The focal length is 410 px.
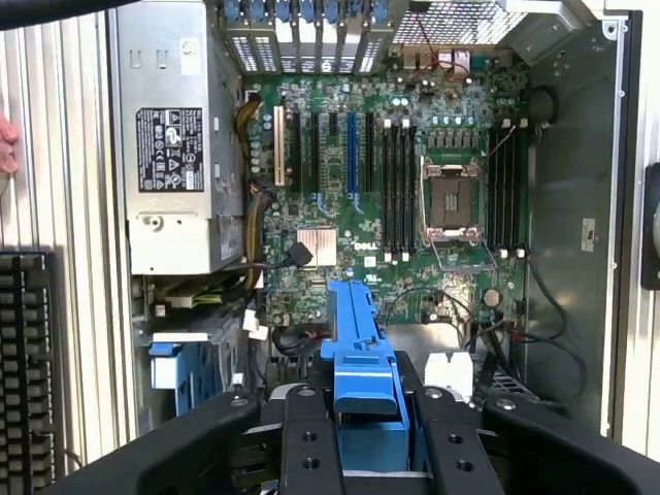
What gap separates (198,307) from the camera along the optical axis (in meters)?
0.429

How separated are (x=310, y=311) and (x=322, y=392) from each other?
374mm

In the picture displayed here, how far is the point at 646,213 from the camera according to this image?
0.510m

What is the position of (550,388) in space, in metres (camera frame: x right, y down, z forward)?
(0.240, 0.149, 0.438)

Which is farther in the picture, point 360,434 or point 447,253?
point 447,253

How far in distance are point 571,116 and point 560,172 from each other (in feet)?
0.184

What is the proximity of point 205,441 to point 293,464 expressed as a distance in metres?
0.024

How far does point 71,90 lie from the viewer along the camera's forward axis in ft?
1.545

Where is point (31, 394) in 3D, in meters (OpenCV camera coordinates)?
(-0.338, 0.162, 0.455)

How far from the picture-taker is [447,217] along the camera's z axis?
477 mm

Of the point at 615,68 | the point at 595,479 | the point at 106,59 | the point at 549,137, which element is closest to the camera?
the point at 595,479

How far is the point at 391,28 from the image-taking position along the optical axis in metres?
0.352

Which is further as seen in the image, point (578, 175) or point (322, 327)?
point (322, 327)

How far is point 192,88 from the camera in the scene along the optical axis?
1.018 feet

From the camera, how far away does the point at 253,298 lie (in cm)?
42.6

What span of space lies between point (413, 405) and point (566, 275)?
36.6 cm

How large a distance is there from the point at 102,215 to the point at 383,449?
48.4 centimetres

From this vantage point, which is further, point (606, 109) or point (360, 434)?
point (606, 109)

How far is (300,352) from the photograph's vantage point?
0.474 meters

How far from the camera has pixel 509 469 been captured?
0.099 metres

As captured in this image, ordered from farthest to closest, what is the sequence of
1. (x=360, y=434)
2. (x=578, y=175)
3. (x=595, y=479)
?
(x=578, y=175) > (x=360, y=434) > (x=595, y=479)

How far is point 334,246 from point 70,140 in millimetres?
337

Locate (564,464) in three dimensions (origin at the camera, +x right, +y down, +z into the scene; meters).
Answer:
(0.051, 0.046, 0.087)
